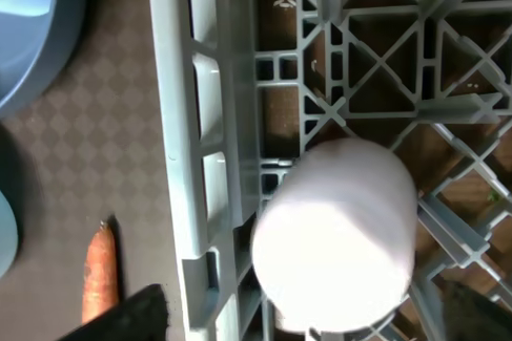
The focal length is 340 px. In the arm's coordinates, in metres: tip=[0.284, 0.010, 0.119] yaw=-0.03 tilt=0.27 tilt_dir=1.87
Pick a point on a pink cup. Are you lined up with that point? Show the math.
Pink cup: pixel (339, 236)
Going straight down, the gripper lands at: (303, 277)
Offset right in the picture ≈ 0.012 m
Offset up in the picture ≈ 0.016 m
Picture right, in the arm's axes = (cos(yaw), sin(yaw)) = (cos(-0.03), sin(-0.03)) = (1.000, -0.030)
Picture up, in the arm's axes = (-sin(yaw), cos(yaw)) = (0.030, 1.000)
Move = offset right × picture right + offset up × picture up = 0.012 × (1.000, -0.030) + 0.016 × (0.030, 1.000) = (0.012, 0.016) m
Goal = tip + move = (0.284, 0.010) + (0.012, 0.016) = (0.296, 0.026) m
Length of the move = √(0.012² + 0.016²) = 0.02000 m
Lined up (within 0.02 m)? 0.02000 ≥ 0.02, so no
